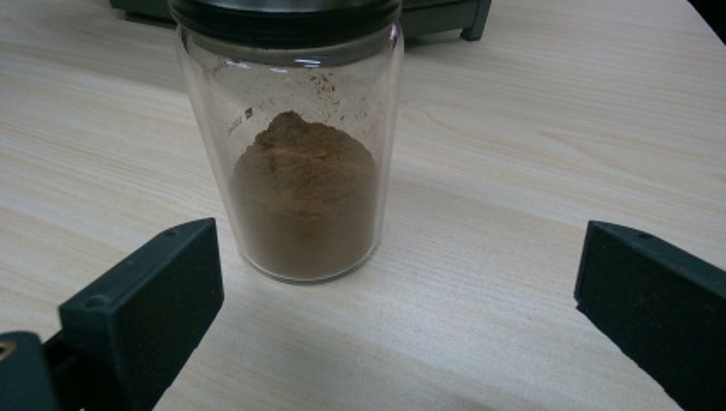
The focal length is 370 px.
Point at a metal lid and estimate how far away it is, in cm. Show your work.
Location: (261, 23)
Edge pixels: (182, 23), (387, 23)
Apparent size = 387 - 182 = 205 px
True size ≈ 6.2 cm
Depth = focal length · true size / apparent size = 370 · 6.2 / 205 = 11.2 cm
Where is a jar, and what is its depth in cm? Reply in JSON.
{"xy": [291, 62], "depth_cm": 10.9}
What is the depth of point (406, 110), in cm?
30.1
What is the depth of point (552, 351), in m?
0.164
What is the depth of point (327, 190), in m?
0.144
